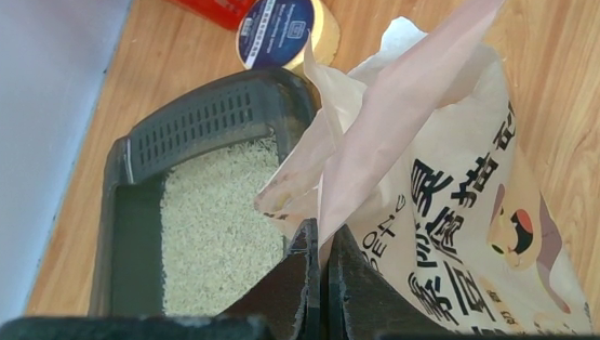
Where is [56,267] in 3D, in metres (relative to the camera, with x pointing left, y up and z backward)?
(0.330, -0.133, -0.652)

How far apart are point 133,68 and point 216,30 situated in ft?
0.495

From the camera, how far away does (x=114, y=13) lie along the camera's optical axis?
0.720 metres

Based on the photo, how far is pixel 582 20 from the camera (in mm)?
364

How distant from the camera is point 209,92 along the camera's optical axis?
1.517 feet

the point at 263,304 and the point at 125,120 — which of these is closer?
the point at 263,304

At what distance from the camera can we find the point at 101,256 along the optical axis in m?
0.474

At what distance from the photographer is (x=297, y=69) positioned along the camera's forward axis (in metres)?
0.467

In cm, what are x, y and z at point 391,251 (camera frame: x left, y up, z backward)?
(-3.2, -2.8, -16.1)

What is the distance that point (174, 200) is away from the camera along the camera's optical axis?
0.548m

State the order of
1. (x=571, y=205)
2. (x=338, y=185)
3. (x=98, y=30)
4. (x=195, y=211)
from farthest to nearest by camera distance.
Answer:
1. (x=98, y=30)
2. (x=195, y=211)
3. (x=571, y=205)
4. (x=338, y=185)

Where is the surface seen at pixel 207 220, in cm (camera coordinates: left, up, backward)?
(10.0, -5.5, -51.4)

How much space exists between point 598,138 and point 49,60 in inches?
26.19

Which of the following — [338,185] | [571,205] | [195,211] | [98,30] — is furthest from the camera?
[98,30]

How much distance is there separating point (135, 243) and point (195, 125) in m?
0.149

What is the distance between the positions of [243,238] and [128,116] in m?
0.280

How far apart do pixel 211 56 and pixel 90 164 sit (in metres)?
0.238

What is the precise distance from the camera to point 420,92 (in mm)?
115

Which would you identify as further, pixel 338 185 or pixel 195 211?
pixel 195 211

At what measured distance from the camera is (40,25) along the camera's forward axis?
2.116 ft

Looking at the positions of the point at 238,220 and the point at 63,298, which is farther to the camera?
the point at 63,298

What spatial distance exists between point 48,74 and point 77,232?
22.1 cm

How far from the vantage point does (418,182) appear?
19.0 cm
